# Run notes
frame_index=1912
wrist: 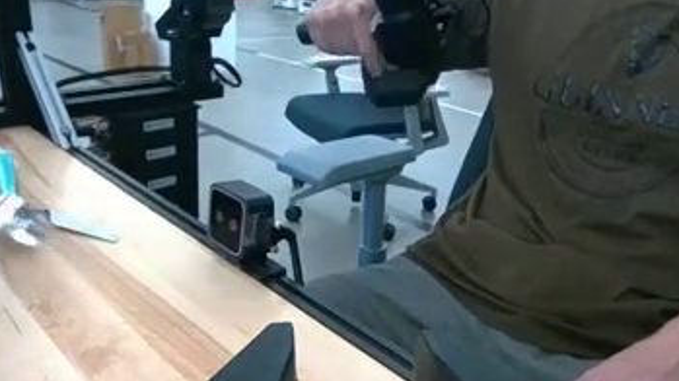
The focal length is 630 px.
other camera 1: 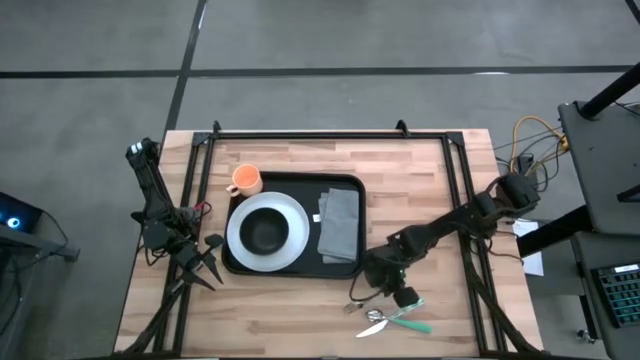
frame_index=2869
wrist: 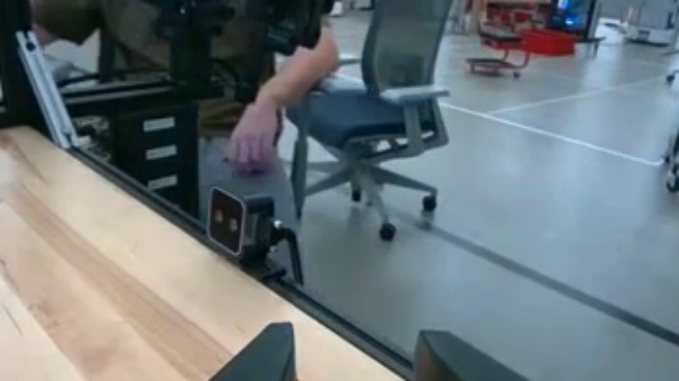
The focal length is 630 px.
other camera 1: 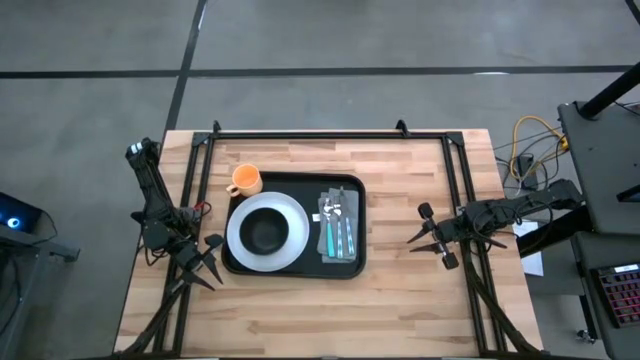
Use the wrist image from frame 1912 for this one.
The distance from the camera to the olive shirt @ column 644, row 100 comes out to 55.8 centimetres.
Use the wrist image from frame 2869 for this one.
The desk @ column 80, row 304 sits 40.5 centimetres from the camera.
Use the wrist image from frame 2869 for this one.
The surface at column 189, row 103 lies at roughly 86.2 centimetres from the camera.
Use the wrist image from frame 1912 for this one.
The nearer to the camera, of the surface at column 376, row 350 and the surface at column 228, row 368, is the surface at column 228, row 368.
